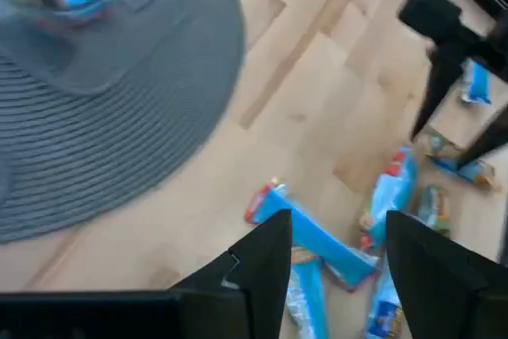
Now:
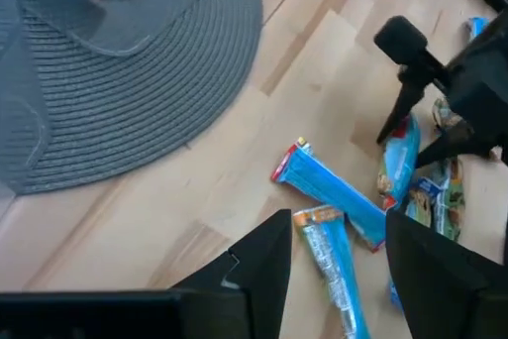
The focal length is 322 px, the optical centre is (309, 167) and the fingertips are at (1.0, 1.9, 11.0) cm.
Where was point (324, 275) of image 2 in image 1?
[295, 322]
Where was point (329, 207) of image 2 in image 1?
[303, 249]
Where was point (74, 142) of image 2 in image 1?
[38, 187]
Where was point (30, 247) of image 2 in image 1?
out of view
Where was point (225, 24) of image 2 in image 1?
[204, 53]
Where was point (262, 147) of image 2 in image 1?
[238, 185]
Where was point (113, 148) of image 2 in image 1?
[79, 192]
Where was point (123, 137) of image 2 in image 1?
[90, 180]
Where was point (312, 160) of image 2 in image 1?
[287, 201]
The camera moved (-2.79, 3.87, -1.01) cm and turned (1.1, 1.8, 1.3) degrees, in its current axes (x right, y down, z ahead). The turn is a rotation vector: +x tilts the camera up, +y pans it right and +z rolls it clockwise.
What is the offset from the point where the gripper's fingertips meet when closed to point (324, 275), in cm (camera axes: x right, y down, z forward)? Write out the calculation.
Match in image 1: (295, 322)
Lens distortion: small
Without the rotation = (295, 322) rotated by (-1.1, -1.8, -1.3) degrees = (288, 330)
Disparity in y = 330 − 275 = 55 px
Pixels from centre = 330 − 167 = 163 px
Depth = (focal length × move down − pixels from centre × move ahead) / disparity = (322 × 3.87 − 163 × (-1.01)) / 55 = (1246.14 − (-164.63)) / 55 = 1410.77 / 55 = 25.7 cm
Right of the camera = (x − centre x) × depth / focal length = (324 − 309) × 25.7 / 322 = 1.2 cm
Down from the camera = (y − centre y) × depth / focal length = (275 − 167) × 25.7 / 322 = 8.6 cm
From the fingertips = (right, down, depth) − fingertips = (1.2, 8.6, 25.7) − (1.0, 1.9, 11.0) = (0.2, 6.7, 14.7) cm
If I closed now, would that point be between the fingertips? no
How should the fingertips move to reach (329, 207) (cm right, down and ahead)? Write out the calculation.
Match in image 1: (303, 249)
Lens distortion: small
Without the rotation = (303, 249) rotated by (-1.1, -1.8, -1.3) degrees = (295, 256)
Disparity in y = 256 − 207 = 49 px
Pixels from centre = 256 − 167 = 89 px
Depth = (focal length × move down − pixels from centre × move ahead) / disparity = (322 × 3.87 − 89 × (-1.01)) / 49 = (1246.14 − (-89.89)) / 49 = 1336.03 / 49 = 27.3 cm
Right of the camera = (x − centre x) × depth / focal length = (329 − 309) × 27.3 / 322 = 1.7 cm
Down from the camera = (y − centre y) × depth / focal length = (207 − 167) × 27.3 / 322 = 3.4 cm
From the fingertips = (right, down, depth) − fingertips = (1.7, 3.4, 27.3) − (1.0, 1.9, 11.0) = (0.7, 1.5, 16.3) cm
If I closed now, would that point be between the fingertips? no
